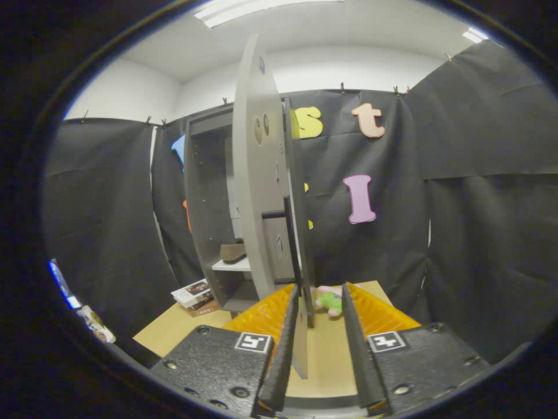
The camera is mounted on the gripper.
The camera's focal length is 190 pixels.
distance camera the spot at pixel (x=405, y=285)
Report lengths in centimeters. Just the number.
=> 84.3
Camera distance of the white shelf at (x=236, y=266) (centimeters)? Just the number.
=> 65.3
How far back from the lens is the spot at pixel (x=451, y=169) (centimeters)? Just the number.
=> 56.7
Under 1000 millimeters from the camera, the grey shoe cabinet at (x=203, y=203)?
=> yes
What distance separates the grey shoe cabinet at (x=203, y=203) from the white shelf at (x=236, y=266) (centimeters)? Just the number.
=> 30.0
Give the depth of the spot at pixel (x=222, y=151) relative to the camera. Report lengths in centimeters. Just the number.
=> 84.1
